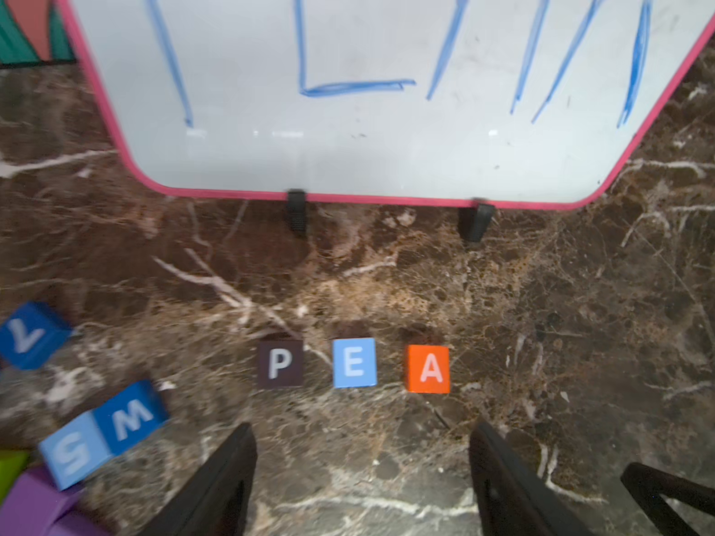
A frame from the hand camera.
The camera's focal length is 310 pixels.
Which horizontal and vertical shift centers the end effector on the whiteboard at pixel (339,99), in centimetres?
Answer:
1.3 to the left, 8.8 up
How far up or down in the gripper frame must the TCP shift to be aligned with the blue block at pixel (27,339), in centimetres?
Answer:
3.9 down
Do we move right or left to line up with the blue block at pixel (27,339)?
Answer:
left
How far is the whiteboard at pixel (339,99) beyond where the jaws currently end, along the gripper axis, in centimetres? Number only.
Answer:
14.4
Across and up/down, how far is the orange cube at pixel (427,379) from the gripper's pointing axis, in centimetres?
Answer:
4.7 to the right, 7.5 down
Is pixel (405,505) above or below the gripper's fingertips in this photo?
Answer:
below
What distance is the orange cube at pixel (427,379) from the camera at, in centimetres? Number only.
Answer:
21.3
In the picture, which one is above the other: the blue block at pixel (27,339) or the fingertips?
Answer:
the blue block at pixel (27,339)
